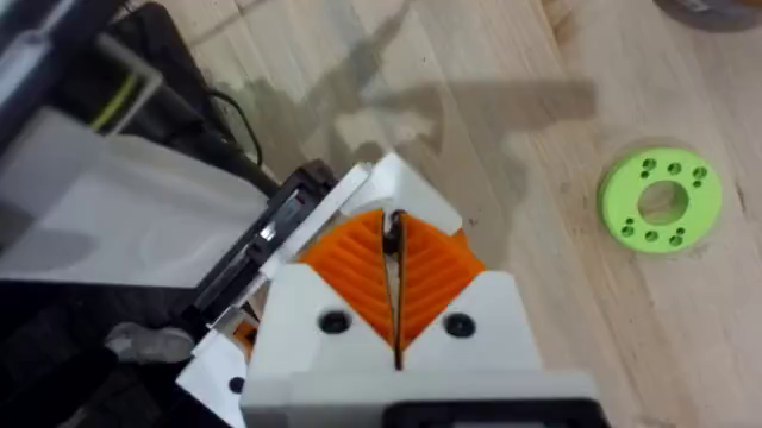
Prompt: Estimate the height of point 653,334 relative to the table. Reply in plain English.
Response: Its height is 0.000m.

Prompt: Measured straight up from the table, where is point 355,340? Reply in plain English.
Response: Its height is 0.306m.

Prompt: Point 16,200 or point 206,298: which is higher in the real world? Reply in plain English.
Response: It's point 16,200.

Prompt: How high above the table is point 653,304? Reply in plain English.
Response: Its height is 0.000m.

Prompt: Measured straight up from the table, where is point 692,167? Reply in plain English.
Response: Its height is 0.021m.

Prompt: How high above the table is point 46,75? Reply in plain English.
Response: Its height is 0.293m.

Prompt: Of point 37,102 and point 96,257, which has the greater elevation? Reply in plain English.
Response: Point 37,102 is higher.

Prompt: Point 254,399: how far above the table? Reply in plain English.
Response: It's 0.322m up.

